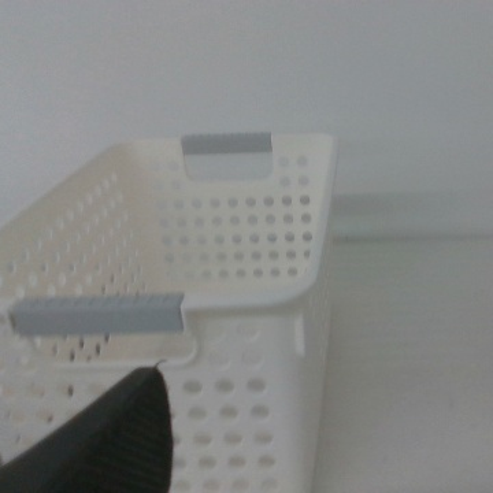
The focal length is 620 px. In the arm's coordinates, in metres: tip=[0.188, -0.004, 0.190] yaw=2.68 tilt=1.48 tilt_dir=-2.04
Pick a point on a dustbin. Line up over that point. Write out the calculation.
Dustbin: at (175, 296)
Going straight down, the gripper lands: below the image
Offset right in the image ≈ -0.070 m
Offset up in the image ≈ 0.124 m
Image right, in the arm's axes = (cos(yaw), sin(yaw)) = (cos(2.68), sin(2.68)) = (-0.895, 0.445)
Image up, in the arm's axes = (-sin(yaw), cos(yaw)) = (-0.445, -0.895)
Move = offset right × image right + offset up × image up = -0.070 × (-0.895, 0.445) + 0.124 × (-0.445, -0.895) = (0.007, -0.142) m
Goal = tip + move = (0.188, -0.004) + (0.007, -0.142) = (0.195, -0.146) m
Distance to move = √(0.007² + (-0.142)²) = 0.142 m
Lined up before moving (within 0.02 m)? 0.142 ≥ 0.02, so no
